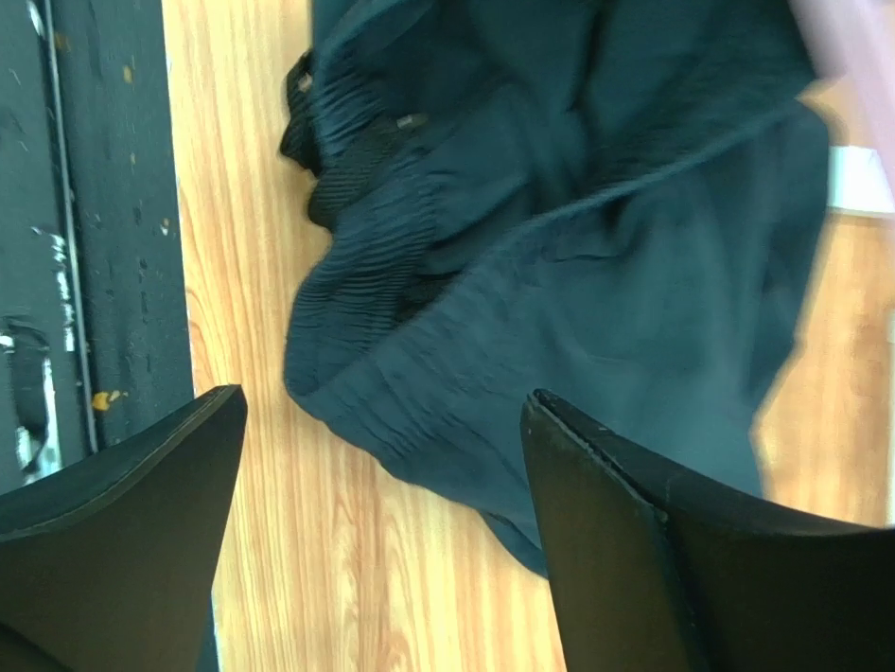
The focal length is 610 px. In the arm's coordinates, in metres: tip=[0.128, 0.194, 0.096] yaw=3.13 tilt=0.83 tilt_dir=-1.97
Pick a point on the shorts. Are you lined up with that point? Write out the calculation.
Shorts: pixel (580, 203)
Going straight down, the gripper lands at: (304, 352)
Offset right in the picture ≈ 0.077 m
Offset up in the picture ≈ 0.049 m
Picture right, in the arm's axes = (cos(yaw), sin(yaw)) = (cos(3.13), sin(3.13)) = (-1.000, 0.012)
Picture up, in the arm's axes = (-sin(yaw), cos(yaw)) = (-0.012, -1.000)
Move = offset right × picture right + offset up × picture up = 0.077 × (-1.000, 0.012) + 0.049 × (-0.012, -1.000) = (-0.078, -0.048) m
New position = tip + move = (0.128, 0.194) + (-0.078, -0.048) = (0.050, 0.146) m
Length of the move = √((-0.078)² + (-0.048)²) = 0.092 m
Lined up (within 0.02 m)? 0.092 ≥ 0.02, so no
